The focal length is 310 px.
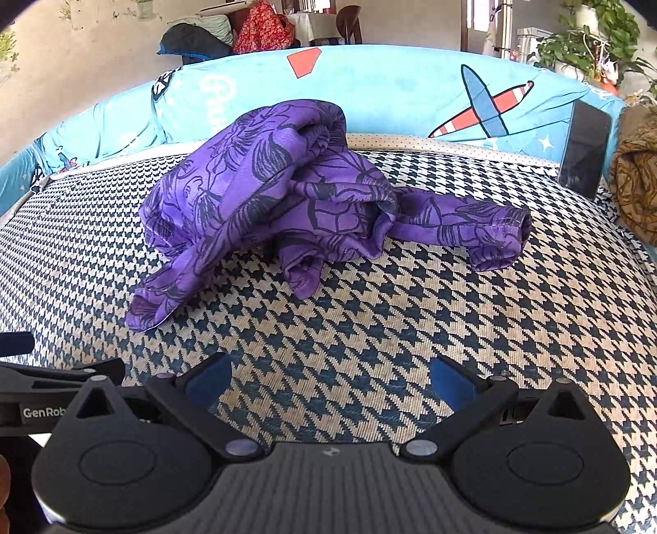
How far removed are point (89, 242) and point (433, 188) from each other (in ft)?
1.72

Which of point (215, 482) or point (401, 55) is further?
point (401, 55)

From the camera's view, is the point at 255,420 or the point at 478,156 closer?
the point at 255,420

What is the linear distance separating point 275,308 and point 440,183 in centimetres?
25.9

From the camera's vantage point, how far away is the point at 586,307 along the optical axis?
0.21 m

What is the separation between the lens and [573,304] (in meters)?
0.21

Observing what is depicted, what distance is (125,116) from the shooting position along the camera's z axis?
535 millimetres

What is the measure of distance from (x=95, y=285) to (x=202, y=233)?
195 mm

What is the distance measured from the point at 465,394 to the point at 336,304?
0.17 meters

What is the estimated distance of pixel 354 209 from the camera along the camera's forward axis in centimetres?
25.1

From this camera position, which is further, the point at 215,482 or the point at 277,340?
the point at 277,340

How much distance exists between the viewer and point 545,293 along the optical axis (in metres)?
0.23

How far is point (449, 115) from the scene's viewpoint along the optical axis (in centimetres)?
40.7

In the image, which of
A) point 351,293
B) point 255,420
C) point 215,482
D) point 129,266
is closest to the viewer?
point 215,482

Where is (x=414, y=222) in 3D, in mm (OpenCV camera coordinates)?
(73, -56, 258)

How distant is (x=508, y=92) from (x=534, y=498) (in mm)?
531

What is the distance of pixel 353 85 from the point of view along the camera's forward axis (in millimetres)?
422

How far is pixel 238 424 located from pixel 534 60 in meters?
1.74

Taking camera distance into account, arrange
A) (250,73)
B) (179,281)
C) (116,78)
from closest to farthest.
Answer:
(179,281) → (250,73) → (116,78)

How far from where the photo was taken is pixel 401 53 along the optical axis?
1.242 feet

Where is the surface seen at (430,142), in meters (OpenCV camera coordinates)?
(0.155, -0.221, 0.421)

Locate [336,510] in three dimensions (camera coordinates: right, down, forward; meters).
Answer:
(0.001, 0.036, 0.040)

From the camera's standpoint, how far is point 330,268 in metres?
0.28
